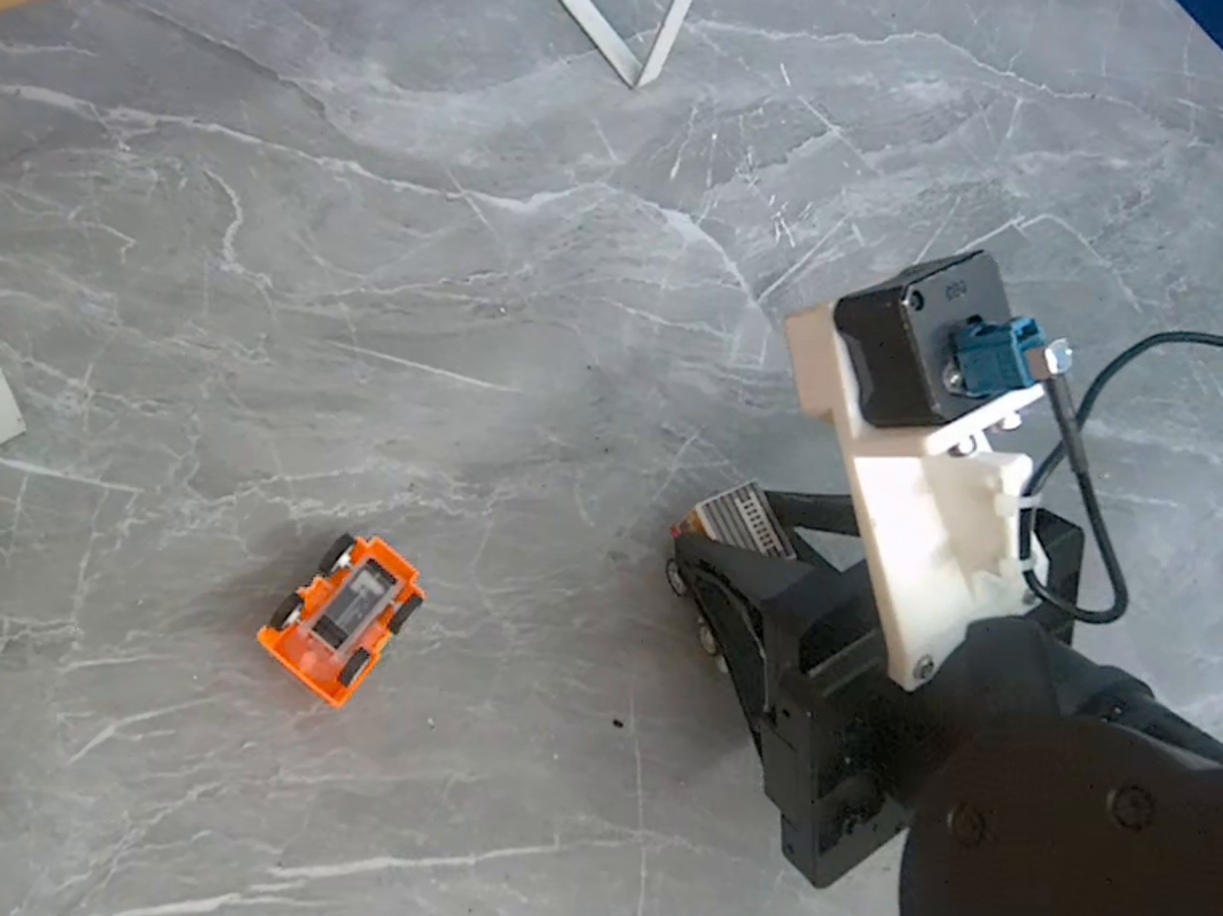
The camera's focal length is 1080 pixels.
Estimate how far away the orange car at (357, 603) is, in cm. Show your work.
Real span ≈ 4.3 cm
Edge pixels: (296, 674), (398, 556)
Span in pixels = √((398 - 296)² + (674 - 556)²) = 156 px
Depth = focal length · real span / span in pixels = 1080 · 4.3 / 156 = 29.8 cm
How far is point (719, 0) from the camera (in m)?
0.509
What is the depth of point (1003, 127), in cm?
53.1
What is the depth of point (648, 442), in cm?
39.9
